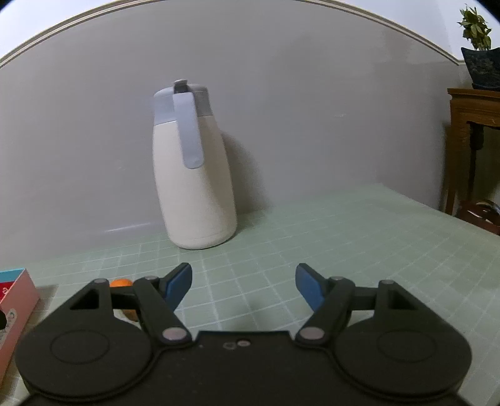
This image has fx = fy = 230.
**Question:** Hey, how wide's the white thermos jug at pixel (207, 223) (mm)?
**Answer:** around 117 mm

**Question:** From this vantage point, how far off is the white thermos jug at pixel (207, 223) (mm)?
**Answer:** around 358 mm

